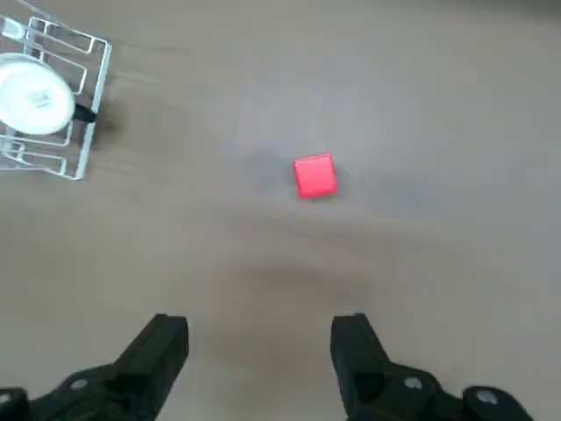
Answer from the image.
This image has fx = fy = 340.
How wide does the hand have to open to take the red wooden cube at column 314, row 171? 51 mm
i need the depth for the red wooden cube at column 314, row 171 427 mm
